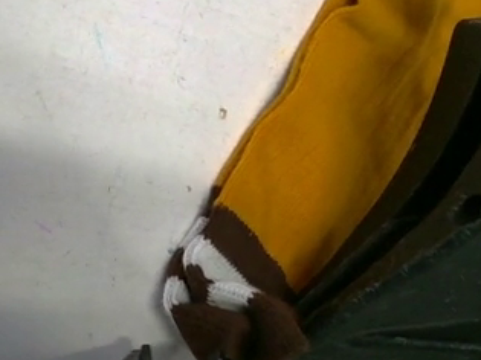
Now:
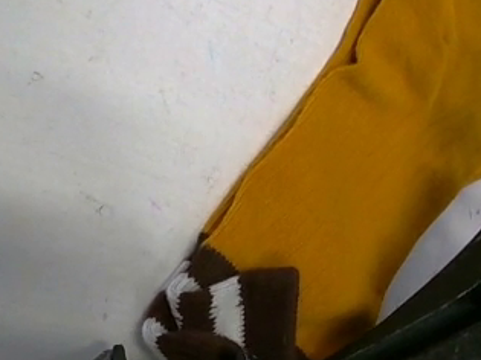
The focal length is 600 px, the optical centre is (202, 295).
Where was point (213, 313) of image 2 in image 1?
moved
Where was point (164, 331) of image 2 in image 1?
moved
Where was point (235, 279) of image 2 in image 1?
moved
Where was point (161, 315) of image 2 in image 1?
moved
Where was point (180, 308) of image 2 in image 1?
moved
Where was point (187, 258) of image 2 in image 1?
moved
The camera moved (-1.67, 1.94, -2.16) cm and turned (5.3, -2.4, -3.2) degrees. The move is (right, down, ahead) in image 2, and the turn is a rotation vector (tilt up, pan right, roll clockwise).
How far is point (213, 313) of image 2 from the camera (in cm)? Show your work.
In image 1: it moved, so can't triangulate
Estimated depth ≈ 16.3 cm
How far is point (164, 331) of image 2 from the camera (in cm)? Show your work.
In image 1: it moved, so can't triangulate
Estimated depth ≈ 16.0 cm
